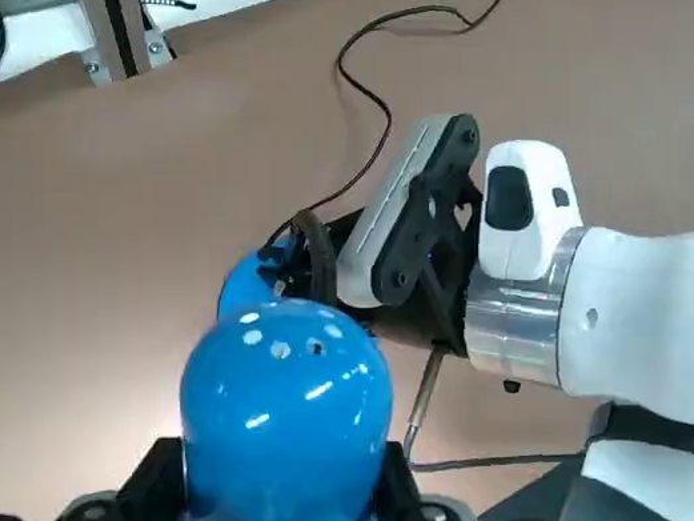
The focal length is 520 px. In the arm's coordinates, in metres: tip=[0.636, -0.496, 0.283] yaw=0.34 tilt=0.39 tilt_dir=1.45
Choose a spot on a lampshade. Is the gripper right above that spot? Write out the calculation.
Lampshade: at (283, 439)
Spot straight below the gripper: (282, 461)
Error right in the picture: about -0.005 m
Error up in the picture: about 0.009 m
Picture right, in the arm's axes = (cos(yaw), sin(yaw)) = (cos(0.34), sin(0.34)) = (0.943, 0.333)
Picture up, in the arm's axes = (-sin(yaw), cos(yaw)) = (-0.333, 0.943)
Move = error right * picture right + error up * picture up = -0.005 * (0.943, 0.333) + 0.009 * (-0.333, 0.943) = (-0.008, 0.007) m
Target = tip + move = (0.636, -0.496) + (-0.008, 0.007) = (0.628, -0.489) m
Length of the move = sqrt((-0.008)^2 + 0.007^2) = 0.011 m
Lined up (within 0.02 m)? 0.011 < 0.02, so yes
